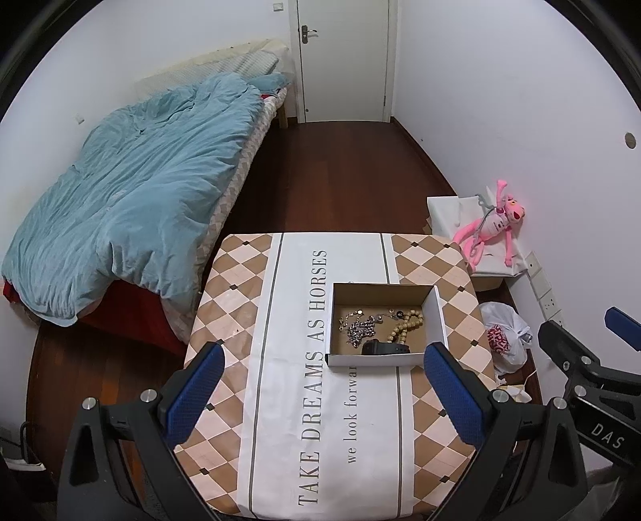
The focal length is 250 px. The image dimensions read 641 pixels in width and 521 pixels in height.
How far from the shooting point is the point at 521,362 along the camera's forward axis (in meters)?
0.648

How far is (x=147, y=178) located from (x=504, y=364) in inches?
55.62

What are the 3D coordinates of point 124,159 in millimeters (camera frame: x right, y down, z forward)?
(-946, -542, 794)

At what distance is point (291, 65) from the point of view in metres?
1.558

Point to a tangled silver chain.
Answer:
(359,327)

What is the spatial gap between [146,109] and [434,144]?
2.169 meters

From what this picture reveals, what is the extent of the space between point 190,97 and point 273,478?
2071mm

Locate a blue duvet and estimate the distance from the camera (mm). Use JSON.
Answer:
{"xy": [140, 192], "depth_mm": 436}

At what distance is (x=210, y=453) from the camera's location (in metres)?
0.287

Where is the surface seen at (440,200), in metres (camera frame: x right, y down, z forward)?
(0.541, -0.328, 0.999)

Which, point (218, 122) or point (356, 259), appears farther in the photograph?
point (218, 122)

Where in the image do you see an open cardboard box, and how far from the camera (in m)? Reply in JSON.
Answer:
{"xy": [435, 317], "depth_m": 0.373}

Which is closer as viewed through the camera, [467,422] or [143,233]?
[467,422]

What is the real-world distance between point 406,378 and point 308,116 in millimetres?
2464

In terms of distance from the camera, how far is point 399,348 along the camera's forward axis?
0.344 m

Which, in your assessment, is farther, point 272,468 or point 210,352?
point 272,468

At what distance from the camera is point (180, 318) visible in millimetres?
498

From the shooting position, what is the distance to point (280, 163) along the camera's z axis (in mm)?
1638

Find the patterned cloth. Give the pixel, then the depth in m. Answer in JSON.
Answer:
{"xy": [281, 401], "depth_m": 0.350}

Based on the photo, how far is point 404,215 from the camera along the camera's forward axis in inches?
50.56

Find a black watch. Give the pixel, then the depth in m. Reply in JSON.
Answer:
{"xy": [385, 348], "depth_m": 0.349}

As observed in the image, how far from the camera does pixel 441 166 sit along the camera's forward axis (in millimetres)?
1384

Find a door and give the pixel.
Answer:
(345,60)
